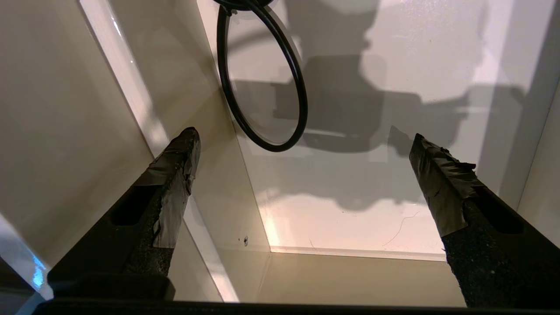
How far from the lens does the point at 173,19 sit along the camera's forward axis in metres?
0.135

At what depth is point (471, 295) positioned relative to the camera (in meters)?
0.083

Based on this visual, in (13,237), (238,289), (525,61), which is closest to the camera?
(13,237)

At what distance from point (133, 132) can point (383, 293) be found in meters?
0.201

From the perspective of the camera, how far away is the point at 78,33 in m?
0.101

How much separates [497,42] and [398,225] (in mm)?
131

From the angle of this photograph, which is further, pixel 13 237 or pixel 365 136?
pixel 365 136

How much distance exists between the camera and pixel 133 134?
12.4cm

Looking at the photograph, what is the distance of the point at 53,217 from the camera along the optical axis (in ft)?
0.302

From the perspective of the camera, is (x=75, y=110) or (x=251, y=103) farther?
(x=251, y=103)

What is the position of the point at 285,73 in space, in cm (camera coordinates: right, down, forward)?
(0.1, -5.1, 16.6)

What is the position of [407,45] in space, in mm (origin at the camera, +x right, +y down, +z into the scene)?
(65, -60, 146)

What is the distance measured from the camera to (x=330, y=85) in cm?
16.5

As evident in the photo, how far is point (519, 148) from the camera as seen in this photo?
162 millimetres

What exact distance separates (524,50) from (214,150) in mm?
169

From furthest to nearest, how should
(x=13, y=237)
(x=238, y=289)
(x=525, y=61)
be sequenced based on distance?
(x=238, y=289), (x=525, y=61), (x=13, y=237)

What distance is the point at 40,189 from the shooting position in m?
0.089

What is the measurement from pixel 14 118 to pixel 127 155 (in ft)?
0.137

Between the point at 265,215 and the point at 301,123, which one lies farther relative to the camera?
the point at 265,215

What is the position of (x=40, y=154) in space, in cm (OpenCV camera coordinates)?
(-7.8, -0.2, 8.9)

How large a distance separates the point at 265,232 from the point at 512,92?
194 mm

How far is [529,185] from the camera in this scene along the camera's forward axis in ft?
0.557

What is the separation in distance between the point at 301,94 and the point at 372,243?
0.139m
